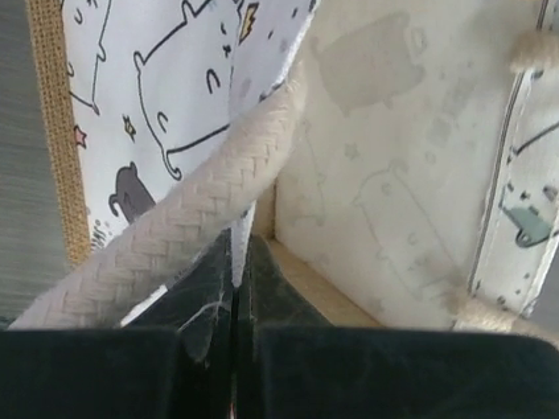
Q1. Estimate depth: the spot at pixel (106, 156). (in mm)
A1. ~199 mm.

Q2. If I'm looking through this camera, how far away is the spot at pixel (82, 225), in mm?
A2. ~234 mm.

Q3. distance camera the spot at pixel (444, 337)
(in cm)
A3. ~3.6 cm.

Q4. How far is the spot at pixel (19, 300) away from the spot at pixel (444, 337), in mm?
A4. ~395 mm.

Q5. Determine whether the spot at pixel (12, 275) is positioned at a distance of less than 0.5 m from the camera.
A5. Yes.

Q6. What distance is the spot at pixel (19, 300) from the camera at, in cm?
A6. ~37.0 cm.

